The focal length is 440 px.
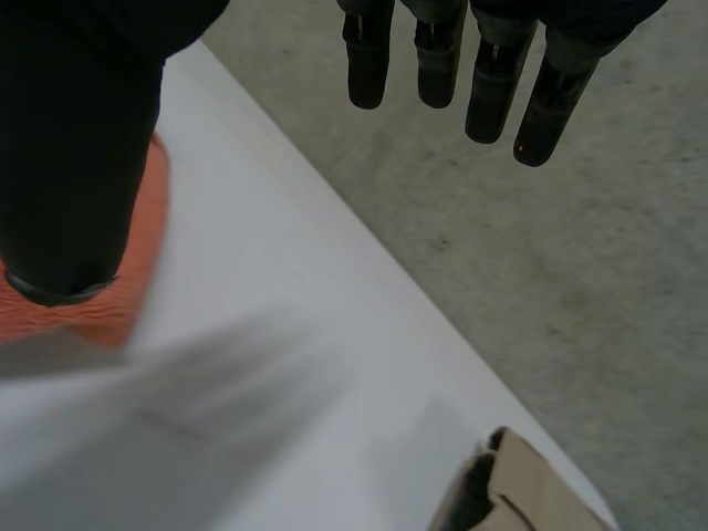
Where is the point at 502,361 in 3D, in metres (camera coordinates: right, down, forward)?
(0.228, 0.149, 0.651)

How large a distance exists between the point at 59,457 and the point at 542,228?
59.4 centimetres

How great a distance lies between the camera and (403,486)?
324mm

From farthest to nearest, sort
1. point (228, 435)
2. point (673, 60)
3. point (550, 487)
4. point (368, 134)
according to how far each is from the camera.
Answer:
point (368, 134) > point (673, 60) > point (550, 487) > point (228, 435)

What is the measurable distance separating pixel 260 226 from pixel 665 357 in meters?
0.54

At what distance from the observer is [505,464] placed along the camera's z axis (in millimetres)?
338

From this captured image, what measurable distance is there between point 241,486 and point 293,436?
2.18 inches

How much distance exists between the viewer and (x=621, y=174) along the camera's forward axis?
563 mm

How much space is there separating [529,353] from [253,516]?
51.3 cm

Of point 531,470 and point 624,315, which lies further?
point 624,315

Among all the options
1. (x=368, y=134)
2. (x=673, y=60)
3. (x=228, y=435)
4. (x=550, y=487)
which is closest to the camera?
(x=228, y=435)

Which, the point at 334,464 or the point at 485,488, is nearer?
the point at 334,464

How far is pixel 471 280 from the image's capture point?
0.66 m

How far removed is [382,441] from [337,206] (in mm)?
411

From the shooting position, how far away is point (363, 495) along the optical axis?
11.45 inches

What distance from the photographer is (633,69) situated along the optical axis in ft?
1.79

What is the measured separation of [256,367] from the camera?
0.30 meters

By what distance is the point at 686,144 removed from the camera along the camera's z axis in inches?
20.91

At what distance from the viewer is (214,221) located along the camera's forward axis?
394mm

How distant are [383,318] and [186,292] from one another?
9.98 inches

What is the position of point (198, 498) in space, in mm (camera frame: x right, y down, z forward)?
(-75, 117, 214)

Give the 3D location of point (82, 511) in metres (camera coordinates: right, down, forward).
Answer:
(-0.110, 0.103, 0.178)

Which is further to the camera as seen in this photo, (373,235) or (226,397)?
(373,235)
